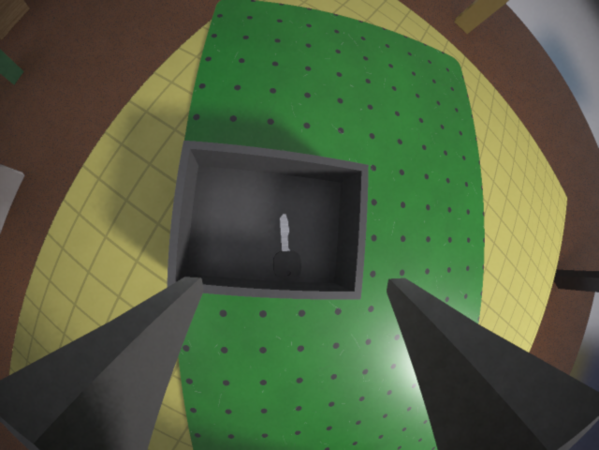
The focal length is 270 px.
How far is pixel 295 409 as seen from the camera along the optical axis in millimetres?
207

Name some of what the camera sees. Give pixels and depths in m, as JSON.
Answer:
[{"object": "tray", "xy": [249, 211], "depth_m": 0.207}]

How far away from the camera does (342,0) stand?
9.88 inches

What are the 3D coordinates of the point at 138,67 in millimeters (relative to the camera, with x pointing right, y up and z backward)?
(-796, 778, -978)

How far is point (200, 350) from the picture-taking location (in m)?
0.19

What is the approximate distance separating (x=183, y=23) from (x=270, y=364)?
1568 mm

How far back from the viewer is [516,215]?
0.963 feet

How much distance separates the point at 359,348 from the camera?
0.737 ft

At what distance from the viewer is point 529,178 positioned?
1.020 ft

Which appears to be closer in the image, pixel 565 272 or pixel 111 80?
pixel 111 80

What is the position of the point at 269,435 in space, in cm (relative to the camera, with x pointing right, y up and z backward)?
(-2.9, -20.3, -19.9)

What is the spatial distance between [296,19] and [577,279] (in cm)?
270.8

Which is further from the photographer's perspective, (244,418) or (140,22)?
(140,22)

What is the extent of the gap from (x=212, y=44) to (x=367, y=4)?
0.22 meters

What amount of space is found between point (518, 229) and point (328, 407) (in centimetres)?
34.4

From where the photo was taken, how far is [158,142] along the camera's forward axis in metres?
0.20

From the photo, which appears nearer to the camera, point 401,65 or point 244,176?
point 244,176

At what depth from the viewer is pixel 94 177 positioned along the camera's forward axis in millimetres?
182
